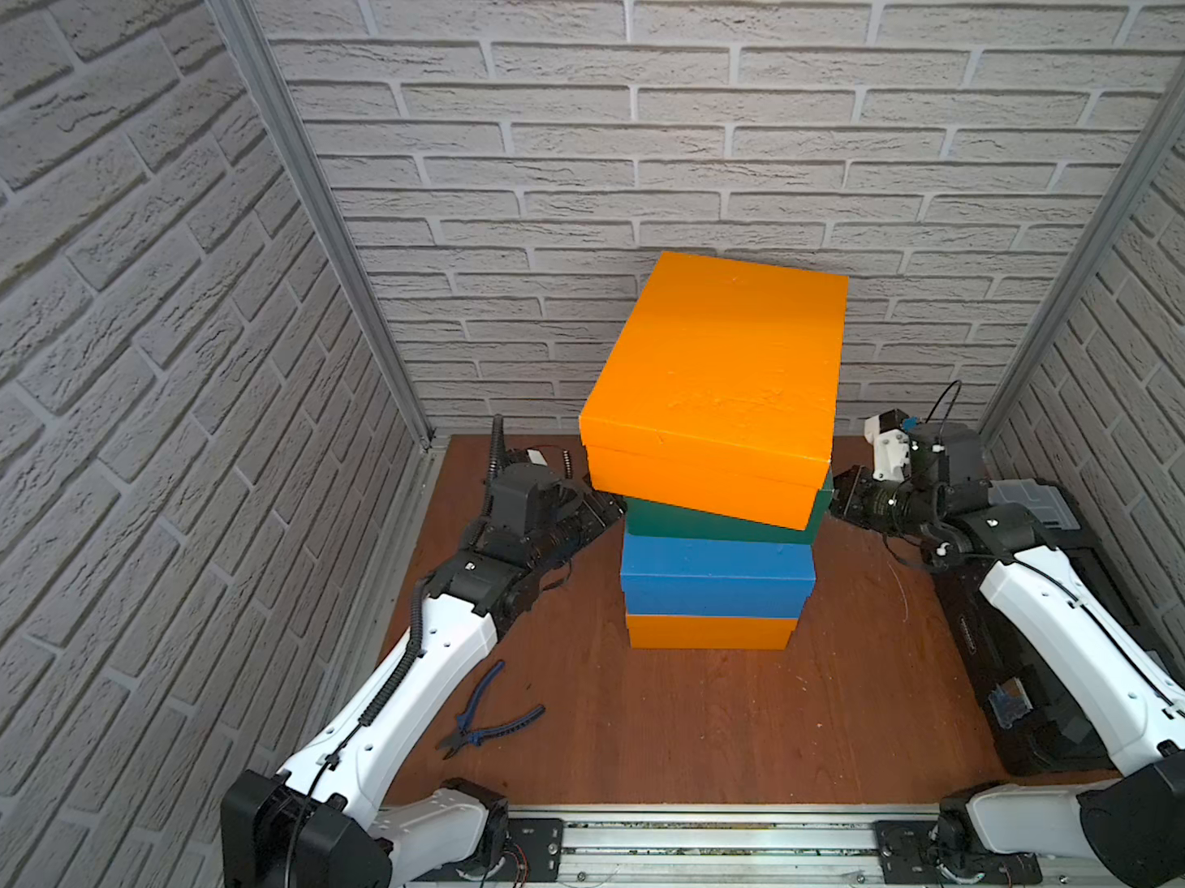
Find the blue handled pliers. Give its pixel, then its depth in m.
(450, 746), 0.831 m
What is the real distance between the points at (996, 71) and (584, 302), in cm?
67.5
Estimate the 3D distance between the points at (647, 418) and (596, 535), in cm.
17.7
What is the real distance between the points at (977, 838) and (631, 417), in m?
0.595
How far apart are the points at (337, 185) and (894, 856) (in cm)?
122.3
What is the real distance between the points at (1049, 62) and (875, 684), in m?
0.880
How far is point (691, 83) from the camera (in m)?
0.774
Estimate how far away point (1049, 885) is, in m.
0.738
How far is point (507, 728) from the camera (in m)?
0.845
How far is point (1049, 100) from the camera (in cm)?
79.1
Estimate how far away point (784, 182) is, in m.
0.878
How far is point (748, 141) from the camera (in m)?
0.831
